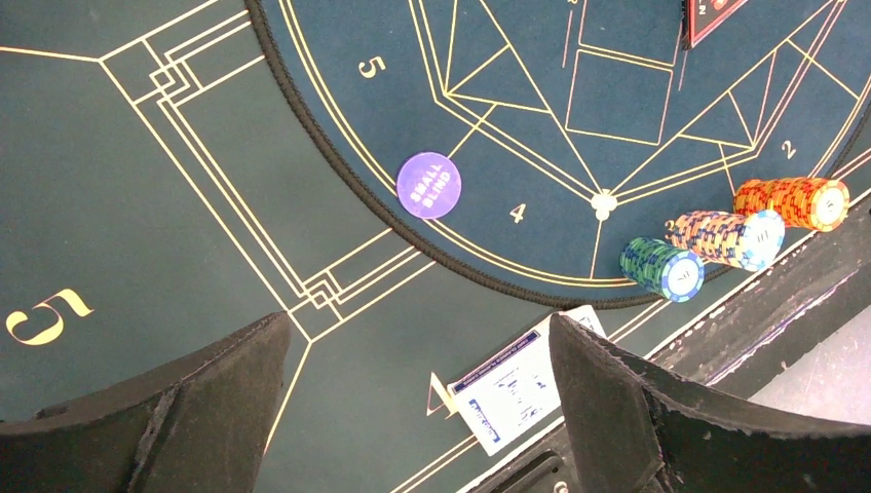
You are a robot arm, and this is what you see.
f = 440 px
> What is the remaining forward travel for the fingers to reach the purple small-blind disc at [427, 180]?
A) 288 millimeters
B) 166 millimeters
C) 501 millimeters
B
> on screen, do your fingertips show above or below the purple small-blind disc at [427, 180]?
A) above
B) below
B
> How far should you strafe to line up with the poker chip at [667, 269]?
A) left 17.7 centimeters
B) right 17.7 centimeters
B
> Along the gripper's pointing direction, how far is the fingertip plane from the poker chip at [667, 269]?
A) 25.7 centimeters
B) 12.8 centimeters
B
